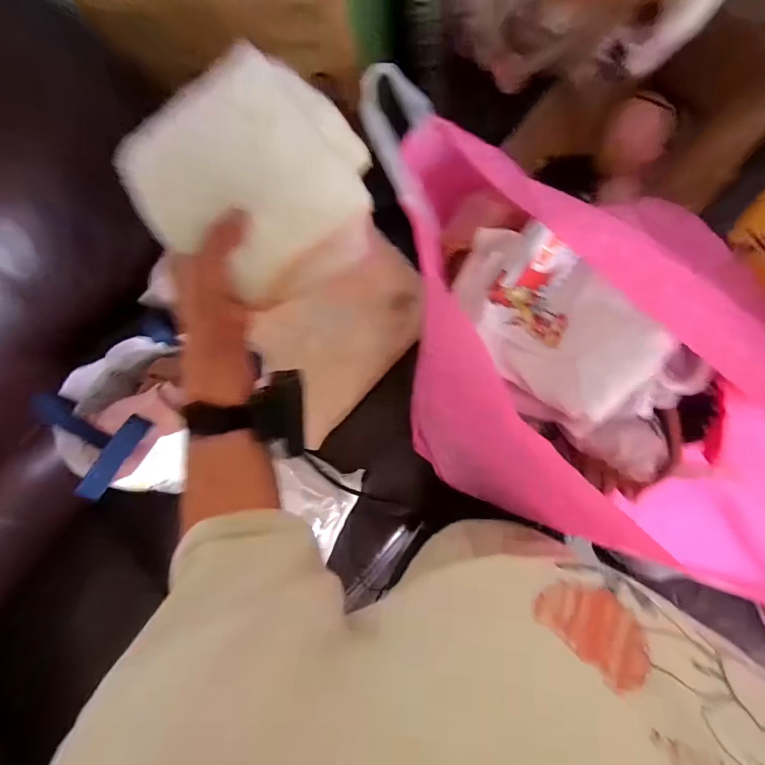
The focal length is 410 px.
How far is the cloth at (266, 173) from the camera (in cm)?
35.6
